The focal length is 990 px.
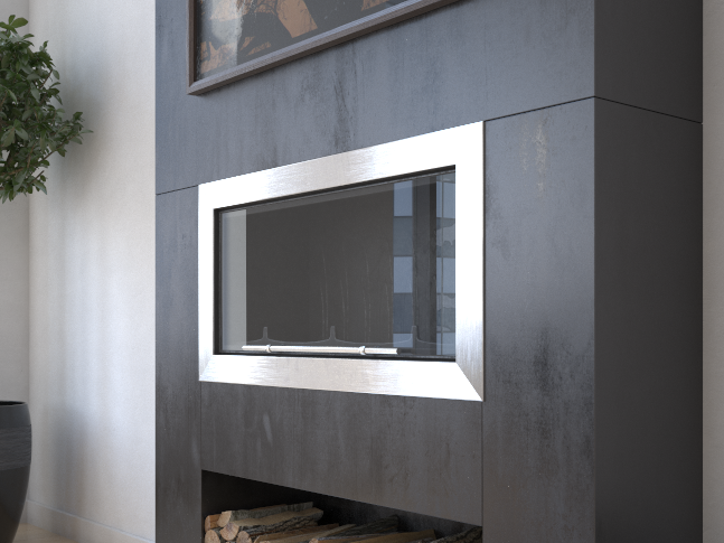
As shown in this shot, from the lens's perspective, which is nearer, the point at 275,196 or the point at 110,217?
the point at 275,196

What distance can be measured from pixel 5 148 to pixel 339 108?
217 cm

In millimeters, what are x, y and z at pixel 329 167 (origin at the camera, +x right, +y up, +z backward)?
(-70, 224, -2169)

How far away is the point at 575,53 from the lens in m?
1.67

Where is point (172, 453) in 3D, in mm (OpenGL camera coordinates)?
(-513, -494, -2667)

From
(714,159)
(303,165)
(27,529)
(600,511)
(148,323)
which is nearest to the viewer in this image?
(600,511)

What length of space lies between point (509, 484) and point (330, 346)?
1.91 feet

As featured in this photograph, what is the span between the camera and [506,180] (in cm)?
178

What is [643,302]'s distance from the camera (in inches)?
67.0

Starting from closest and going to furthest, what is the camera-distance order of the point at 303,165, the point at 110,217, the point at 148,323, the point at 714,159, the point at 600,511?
the point at 600,511 < the point at 714,159 < the point at 303,165 < the point at 148,323 < the point at 110,217

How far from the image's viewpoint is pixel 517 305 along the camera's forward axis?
1742 mm

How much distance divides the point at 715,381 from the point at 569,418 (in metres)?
0.33

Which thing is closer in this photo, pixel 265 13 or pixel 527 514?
pixel 527 514

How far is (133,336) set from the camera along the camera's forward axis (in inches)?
140

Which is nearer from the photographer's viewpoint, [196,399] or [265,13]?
[265,13]

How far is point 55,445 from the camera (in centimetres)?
407

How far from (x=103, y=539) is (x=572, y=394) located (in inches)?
100

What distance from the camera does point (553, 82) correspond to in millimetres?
1704

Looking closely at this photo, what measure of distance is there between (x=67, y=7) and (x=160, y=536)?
7.70 feet

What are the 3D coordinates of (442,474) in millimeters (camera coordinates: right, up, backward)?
(153, -385, -1867)

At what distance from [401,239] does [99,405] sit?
2144 mm

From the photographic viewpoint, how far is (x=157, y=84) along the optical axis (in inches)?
110

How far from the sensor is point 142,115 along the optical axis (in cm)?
355
